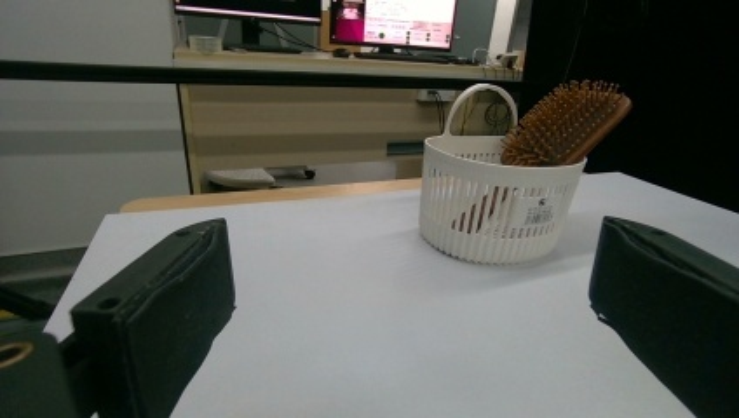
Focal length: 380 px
(1) please estimate depth for the surface at (574, 21)
(in meters)
Solution: 1.22 metres.
(2) What distance is the surface at (318, 378) from the camera at? (in meters)
Solution: 0.23 metres.
(3) From where this photo was taken, how far away is the surface at (171, 293)? (in meters)
Solution: 0.07 metres.
(4) The surface at (452, 399): more than 0.3 metres from the lens or not? True or false?
Solution: False.
